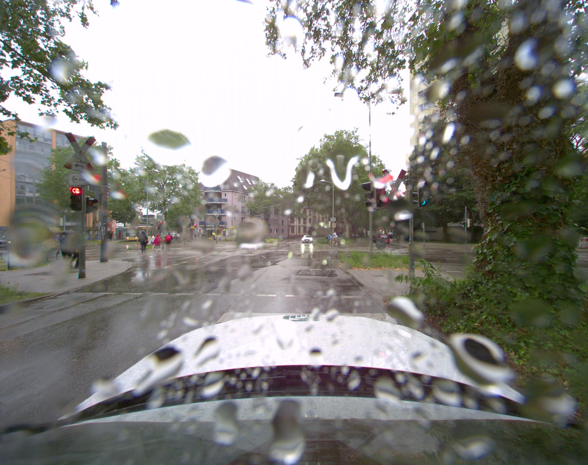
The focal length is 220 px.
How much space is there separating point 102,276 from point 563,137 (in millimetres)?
12110

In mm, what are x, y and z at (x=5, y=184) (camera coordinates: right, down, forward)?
(-56898, -8903, 42765)

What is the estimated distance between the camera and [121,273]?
8859 mm

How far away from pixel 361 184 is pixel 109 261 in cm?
1444

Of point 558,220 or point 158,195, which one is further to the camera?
point 158,195

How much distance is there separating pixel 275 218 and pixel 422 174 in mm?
62273

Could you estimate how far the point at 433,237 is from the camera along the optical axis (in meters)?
6.65

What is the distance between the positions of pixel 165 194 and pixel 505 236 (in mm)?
59853

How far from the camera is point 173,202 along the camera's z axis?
1628 inches

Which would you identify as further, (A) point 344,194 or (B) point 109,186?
(A) point 344,194

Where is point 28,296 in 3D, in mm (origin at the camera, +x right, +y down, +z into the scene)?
(-6496, 1557, 5291)

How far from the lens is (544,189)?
73.3 feet

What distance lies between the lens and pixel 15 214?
136 feet

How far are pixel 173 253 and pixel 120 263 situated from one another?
420 cm

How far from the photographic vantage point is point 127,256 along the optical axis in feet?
49.1

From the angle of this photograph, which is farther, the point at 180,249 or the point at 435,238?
the point at 180,249

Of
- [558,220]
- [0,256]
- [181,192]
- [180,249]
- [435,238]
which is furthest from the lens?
[181,192]

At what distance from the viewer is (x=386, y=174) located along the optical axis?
703 cm

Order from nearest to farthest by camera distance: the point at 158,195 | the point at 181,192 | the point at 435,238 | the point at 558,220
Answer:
the point at 435,238 → the point at 558,220 → the point at 181,192 → the point at 158,195

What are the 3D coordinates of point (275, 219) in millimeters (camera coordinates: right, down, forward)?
(-6951, -3644, 67712)

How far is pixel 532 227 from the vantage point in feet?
110

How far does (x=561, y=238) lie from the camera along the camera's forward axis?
842 inches

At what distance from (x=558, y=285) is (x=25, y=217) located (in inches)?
2772
